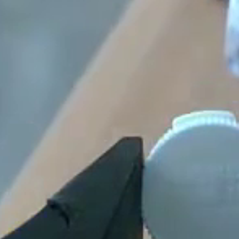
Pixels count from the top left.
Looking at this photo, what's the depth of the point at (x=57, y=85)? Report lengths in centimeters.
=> 159.2 cm.
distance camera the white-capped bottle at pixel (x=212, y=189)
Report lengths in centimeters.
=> 9.4 cm.
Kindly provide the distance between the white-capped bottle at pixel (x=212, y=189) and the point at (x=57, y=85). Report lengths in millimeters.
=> 1516 mm.
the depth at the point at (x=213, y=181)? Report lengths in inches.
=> 3.7 in.
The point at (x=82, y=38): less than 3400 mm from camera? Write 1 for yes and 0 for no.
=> 1
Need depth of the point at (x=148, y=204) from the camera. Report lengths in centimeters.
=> 9.7 cm.
